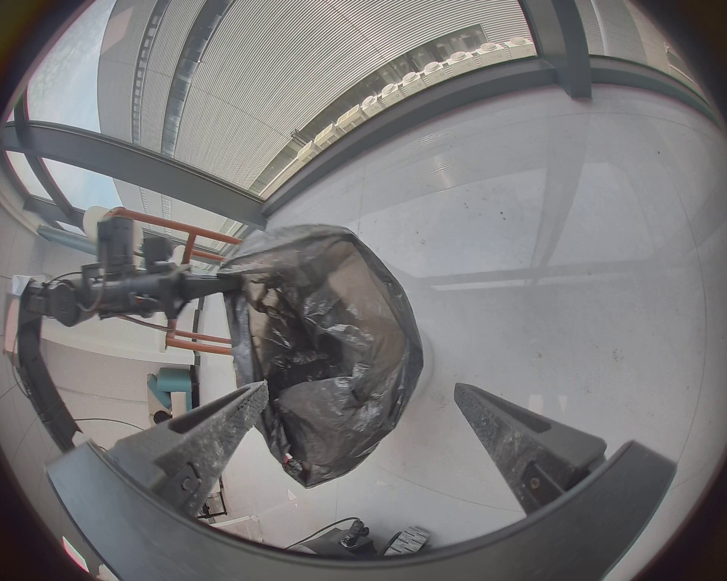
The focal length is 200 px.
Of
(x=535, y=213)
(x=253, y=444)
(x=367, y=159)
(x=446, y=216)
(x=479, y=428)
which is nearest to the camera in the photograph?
(x=479, y=428)

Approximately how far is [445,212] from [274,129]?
0.73 metres

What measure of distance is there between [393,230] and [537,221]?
0.31 meters

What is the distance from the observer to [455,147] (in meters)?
0.39

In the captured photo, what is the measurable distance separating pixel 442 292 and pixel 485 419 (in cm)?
32.1

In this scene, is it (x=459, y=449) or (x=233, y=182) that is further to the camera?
(x=233, y=182)

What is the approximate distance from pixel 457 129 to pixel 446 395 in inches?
24.27

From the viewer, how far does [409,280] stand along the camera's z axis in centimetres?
41.7

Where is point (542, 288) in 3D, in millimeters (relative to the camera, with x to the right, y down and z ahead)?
(288, -4, 247)

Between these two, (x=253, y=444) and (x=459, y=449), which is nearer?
(x=459, y=449)

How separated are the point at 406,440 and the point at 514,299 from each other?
34.3 centimetres

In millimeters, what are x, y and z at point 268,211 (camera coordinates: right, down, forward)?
(-548, -463, 1031)

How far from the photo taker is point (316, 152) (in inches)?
27.94

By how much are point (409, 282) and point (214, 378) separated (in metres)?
1.95

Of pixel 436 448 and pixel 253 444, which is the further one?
pixel 253 444

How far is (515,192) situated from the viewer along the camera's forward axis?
0.950 feet

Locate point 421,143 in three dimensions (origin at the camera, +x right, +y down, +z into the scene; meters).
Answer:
(0.162, -0.407, 0.452)

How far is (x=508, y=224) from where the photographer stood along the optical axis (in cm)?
29.6

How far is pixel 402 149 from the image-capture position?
49.6 centimetres

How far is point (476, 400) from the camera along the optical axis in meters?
0.07

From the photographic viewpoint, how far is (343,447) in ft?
0.52

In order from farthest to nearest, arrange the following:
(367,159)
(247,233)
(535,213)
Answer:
(247,233), (367,159), (535,213)

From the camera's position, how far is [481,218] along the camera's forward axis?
0.33 m
